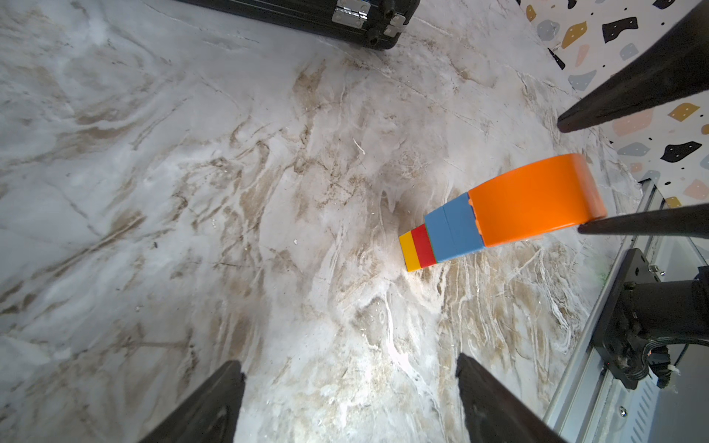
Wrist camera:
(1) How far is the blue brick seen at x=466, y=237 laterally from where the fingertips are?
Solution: Right by 0.068 m.
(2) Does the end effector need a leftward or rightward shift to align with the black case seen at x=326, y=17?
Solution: Left.
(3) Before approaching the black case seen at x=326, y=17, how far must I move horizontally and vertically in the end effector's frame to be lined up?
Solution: Left by 0.023 m, then up by 0.151 m.
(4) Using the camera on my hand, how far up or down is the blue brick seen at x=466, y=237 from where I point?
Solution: Up by 0.018 m.
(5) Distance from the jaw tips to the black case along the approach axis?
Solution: Approximately 0.237 m.
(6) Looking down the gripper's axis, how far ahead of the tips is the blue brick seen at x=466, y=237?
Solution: Approximately 0.066 m.
